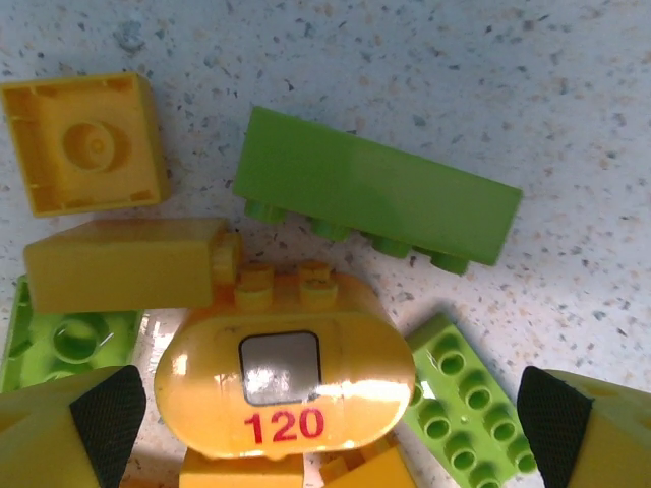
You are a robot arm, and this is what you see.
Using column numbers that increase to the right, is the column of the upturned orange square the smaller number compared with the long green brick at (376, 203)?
Yes.
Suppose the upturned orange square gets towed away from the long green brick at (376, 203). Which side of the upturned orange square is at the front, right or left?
Left.
